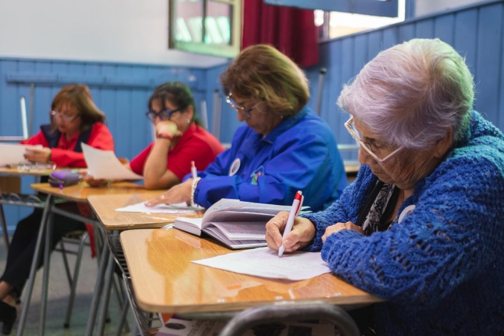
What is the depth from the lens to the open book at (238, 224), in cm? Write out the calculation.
Edge pixels: (173, 226), (290, 206)
True span across the view: about 28.9 cm
Span in the image = sqrt((290 - 173)^2 + (226 - 206)^2) = 119 px
Focal length: about 540 px
Distance from the camera = focal length * true span / span in the image = 540 * 28.9 / 119 = 131.1 cm
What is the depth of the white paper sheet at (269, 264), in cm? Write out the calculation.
Edge pixels: (193, 260), (329, 272)
True span across the view: about 26.6 cm
Span in the image = sqrt((329 - 193)^2 + (272 - 260)^2) = 137 px
Distance from the camera = focal length * true span / span in the image = 540 * 26.6 / 137 = 104.8 cm
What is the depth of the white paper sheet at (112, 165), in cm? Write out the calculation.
Edge pixels: (85, 161), (142, 177)
True span across the view: about 26.7 cm
Span in the image = sqrt((142 - 85)^2 + (177 - 161)^2) = 59 px
Distance from the camera = focal length * true span / span in the image = 540 * 26.7 / 59 = 244.4 cm
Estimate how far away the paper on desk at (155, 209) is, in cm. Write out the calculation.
Edge pixels: (117, 208), (204, 209)
True span across the view: about 29.2 cm
Span in the image = sqrt((204 - 117)^2 + (209 - 208)^2) = 87 px
Distance from the camera = focal length * true span / span in the image = 540 * 29.2 / 87 = 181.2 cm
